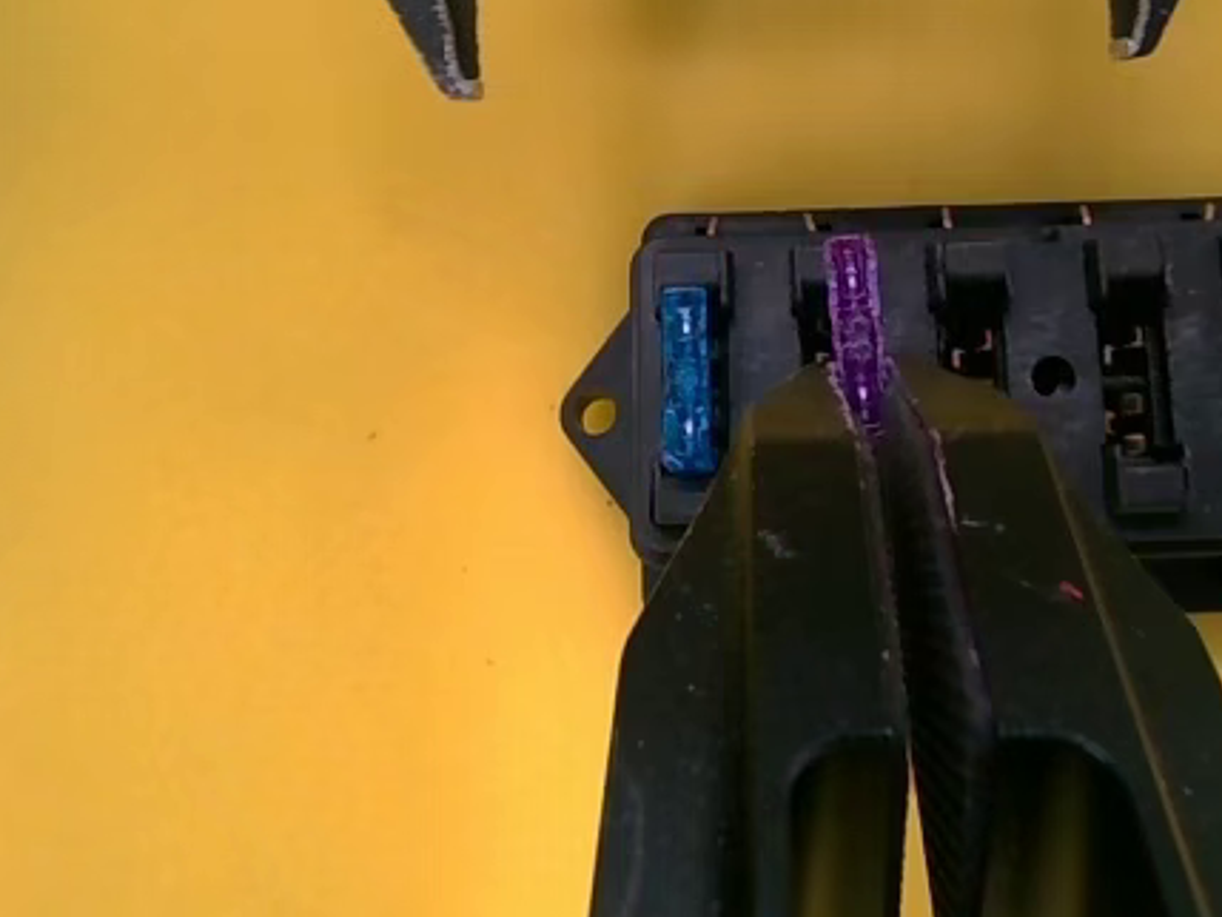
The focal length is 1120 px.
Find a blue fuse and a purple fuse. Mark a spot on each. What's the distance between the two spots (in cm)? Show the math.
Blue fuse: at (690, 448), depth ≈ 11.7 cm
Purple fuse: at (855, 308), depth ≈ 10.7 cm
Gap across the image ≈ 2.2 cm
Depth gap = 11.7 - 10.7 = 1.0 cm
Total distance = √(gap across the image² + depth gap²) = √(2.2² + 1.0²) = 2.4 cm
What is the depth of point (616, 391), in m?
0.139
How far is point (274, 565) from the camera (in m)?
0.139
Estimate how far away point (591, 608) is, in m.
0.137
